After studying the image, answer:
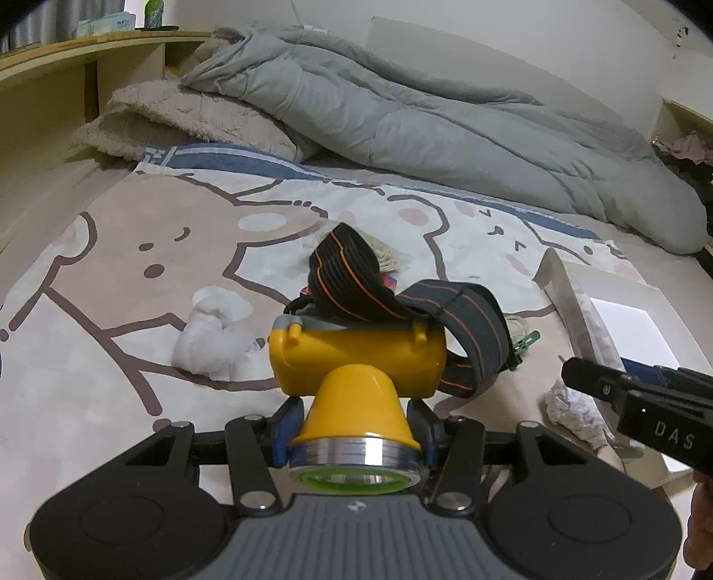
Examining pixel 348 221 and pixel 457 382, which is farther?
pixel 348 221

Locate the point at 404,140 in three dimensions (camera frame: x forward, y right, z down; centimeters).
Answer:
(61.1, 10.1, -38.5)

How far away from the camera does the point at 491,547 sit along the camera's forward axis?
0.046 meters

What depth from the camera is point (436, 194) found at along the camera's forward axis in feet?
1.723

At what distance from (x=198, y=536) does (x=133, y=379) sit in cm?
22.0

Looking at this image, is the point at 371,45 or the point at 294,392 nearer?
the point at 294,392

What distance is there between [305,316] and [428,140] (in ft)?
2.128

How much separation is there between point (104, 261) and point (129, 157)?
1.189ft

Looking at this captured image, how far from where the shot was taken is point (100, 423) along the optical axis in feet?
0.594

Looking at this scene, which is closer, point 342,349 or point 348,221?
point 342,349

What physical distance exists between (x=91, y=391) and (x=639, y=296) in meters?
0.731

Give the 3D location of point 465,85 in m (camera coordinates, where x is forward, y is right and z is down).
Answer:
(0.780, 0.335, -0.732)

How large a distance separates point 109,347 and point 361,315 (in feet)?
0.762

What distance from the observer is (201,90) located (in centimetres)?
45.3

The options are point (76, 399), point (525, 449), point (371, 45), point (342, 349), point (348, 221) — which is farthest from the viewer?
point (371, 45)

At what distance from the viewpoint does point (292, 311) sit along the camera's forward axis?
14.0cm

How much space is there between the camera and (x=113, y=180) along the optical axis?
17.57 inches

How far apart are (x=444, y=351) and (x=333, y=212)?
0.370 metres

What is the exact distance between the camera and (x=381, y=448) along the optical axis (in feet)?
0.314

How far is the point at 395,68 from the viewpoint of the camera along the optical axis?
71.3cm

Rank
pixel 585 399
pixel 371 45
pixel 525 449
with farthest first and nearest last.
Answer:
pixel 371 45, pixel 585 399, pixel 525 449

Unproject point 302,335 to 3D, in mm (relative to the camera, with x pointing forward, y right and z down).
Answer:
(129, -21, 4)

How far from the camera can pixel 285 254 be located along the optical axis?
37.7cm
